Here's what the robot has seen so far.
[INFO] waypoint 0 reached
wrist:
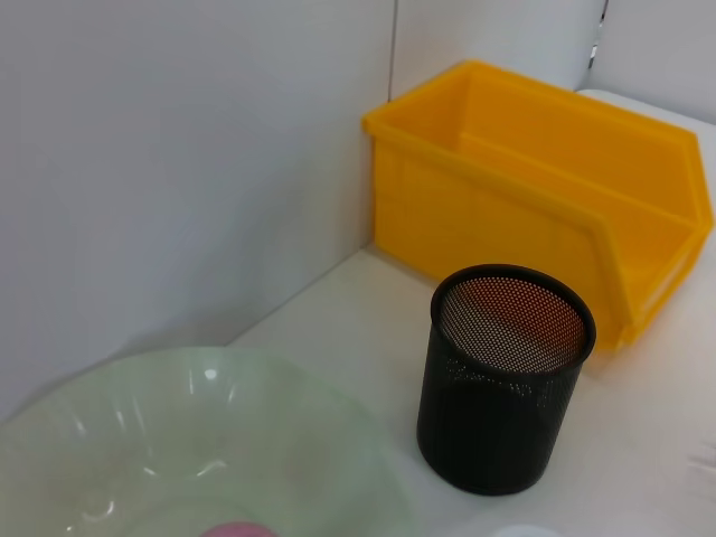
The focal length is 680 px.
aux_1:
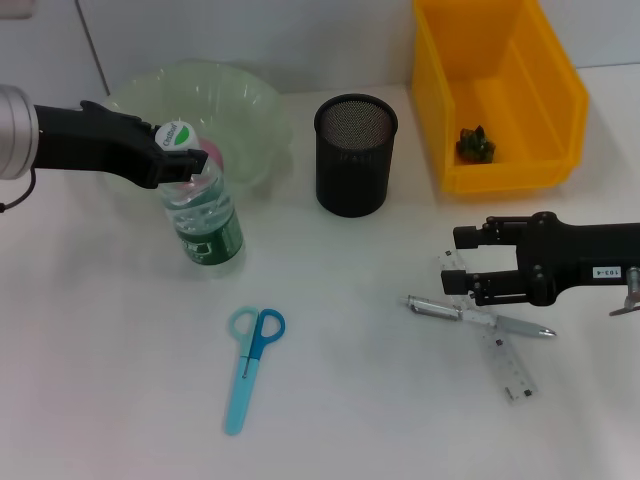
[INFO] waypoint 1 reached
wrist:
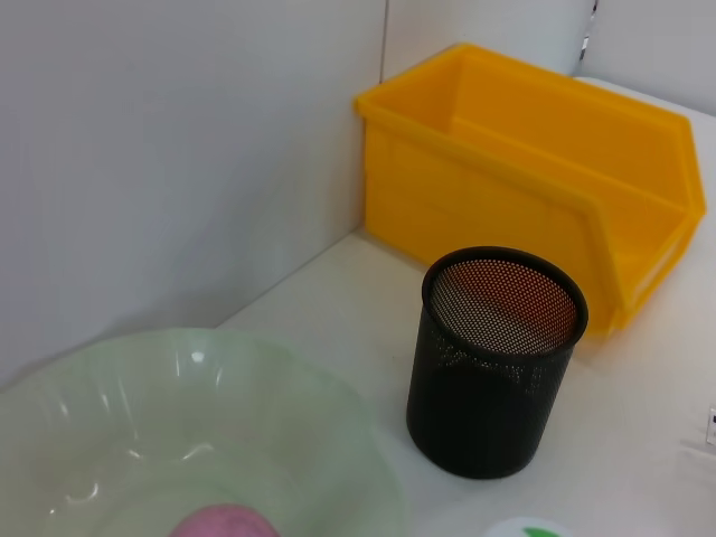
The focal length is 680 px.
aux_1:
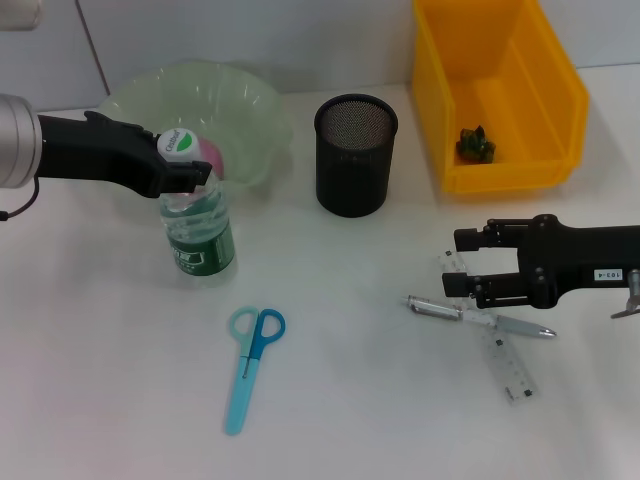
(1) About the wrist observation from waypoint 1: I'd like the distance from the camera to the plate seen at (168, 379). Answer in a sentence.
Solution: Seen from the camera, the plate seen at (168, 379) lies at a depth of 14.8 inches.
